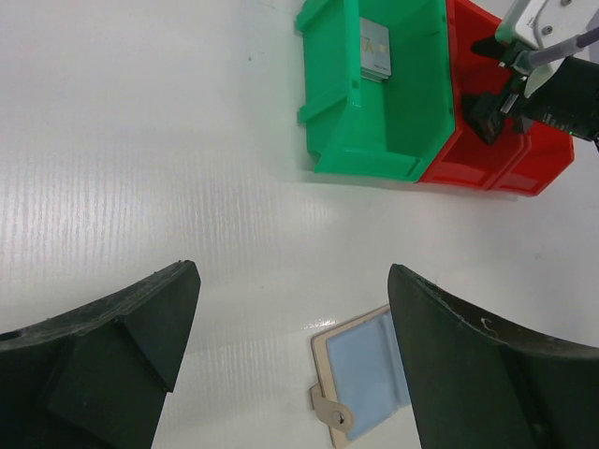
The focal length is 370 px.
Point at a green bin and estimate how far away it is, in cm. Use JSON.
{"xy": [369, 128], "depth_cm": 37.6}
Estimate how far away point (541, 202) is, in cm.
56.5
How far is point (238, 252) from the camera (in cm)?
29.3
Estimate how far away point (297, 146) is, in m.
0.331
